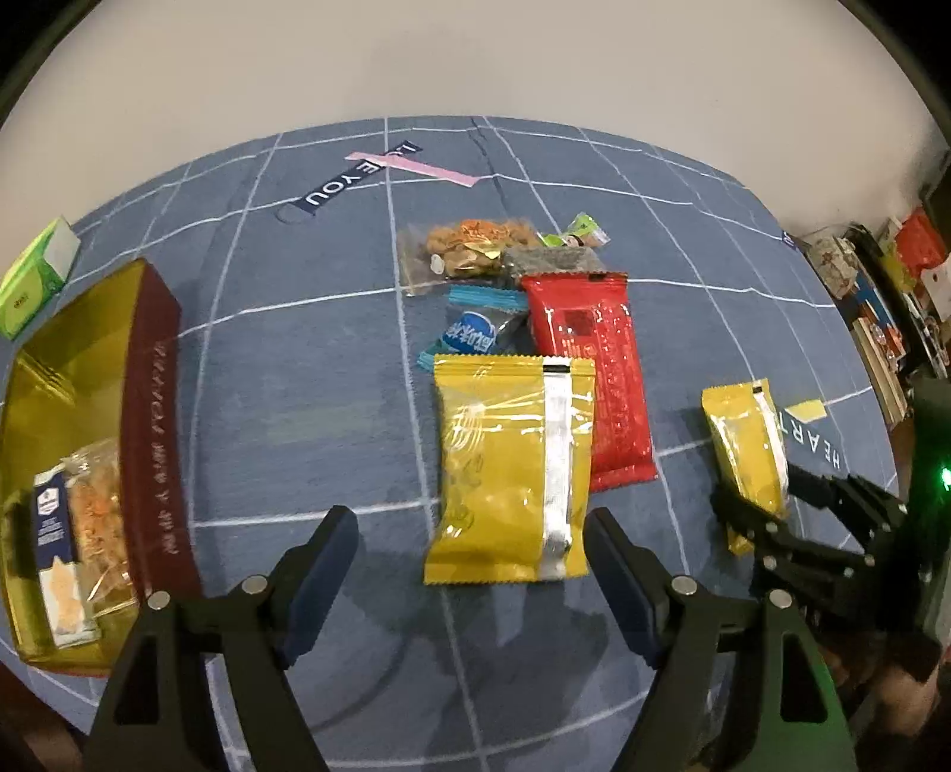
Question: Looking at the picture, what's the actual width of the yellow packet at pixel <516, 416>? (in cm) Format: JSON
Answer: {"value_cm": 6.3}

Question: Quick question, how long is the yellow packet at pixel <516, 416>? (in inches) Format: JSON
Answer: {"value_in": 3.9}

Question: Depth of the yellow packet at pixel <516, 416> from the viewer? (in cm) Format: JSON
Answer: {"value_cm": 15.3}

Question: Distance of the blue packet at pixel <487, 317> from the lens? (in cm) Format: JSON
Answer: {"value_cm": 17.4}

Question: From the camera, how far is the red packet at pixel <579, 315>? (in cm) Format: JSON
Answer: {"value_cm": 17.0}

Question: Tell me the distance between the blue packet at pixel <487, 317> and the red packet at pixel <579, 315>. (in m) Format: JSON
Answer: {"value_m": 0.046}

